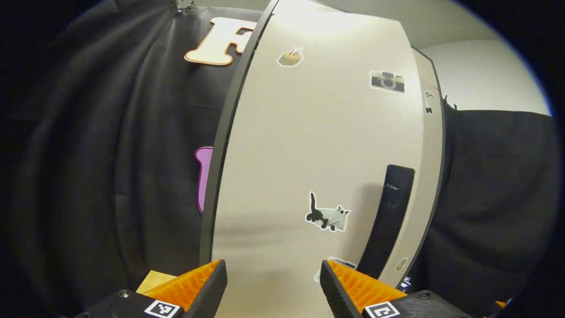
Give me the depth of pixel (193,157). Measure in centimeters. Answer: about 58.8 cm
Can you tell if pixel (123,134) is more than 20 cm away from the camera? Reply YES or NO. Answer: YES
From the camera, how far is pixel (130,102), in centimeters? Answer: about 46.8 cm
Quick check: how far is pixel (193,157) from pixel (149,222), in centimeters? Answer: about 32.0 cm
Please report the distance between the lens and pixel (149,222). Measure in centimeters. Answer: about 53.6 cm
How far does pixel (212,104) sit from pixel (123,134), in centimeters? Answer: about 32.4 cm
